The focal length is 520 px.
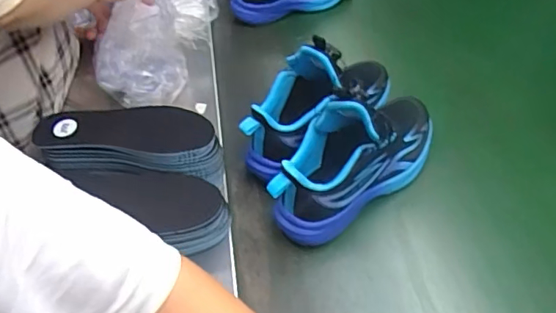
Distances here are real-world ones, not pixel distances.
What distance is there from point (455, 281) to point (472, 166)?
174mm

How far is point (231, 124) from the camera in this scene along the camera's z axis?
888 mm

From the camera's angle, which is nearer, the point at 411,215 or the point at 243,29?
the point at 411,215

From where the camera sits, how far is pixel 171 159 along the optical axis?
0.593 m

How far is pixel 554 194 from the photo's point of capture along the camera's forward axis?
64.4 cm

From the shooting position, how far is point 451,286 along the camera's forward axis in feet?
1.880

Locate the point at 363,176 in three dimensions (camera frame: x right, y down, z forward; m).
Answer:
(0.097, 0.023, 0.584)

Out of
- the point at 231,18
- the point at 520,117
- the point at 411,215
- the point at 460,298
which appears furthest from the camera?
the point at 231,18

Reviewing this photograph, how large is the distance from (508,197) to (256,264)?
327 millimetres

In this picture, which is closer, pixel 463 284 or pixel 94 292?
pixel 94 292

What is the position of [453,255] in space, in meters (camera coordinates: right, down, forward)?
(0.203, 0.114, 0.596)

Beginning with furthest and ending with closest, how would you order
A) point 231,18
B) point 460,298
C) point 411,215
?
point 231,18, point 411,215, point 460,298

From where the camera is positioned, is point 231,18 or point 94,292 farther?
point 231,18

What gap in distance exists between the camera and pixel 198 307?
1.102ft

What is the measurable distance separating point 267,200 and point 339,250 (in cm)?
11.7

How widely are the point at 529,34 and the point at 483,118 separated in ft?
0.804

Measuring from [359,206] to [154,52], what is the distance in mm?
390

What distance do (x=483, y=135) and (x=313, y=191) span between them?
30.2cm

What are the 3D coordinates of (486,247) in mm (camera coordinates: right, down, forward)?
(243, 107, 602)

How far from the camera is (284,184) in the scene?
544 mm

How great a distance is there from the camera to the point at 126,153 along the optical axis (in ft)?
1.974

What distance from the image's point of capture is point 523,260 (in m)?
0.588

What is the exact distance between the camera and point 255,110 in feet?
1.956
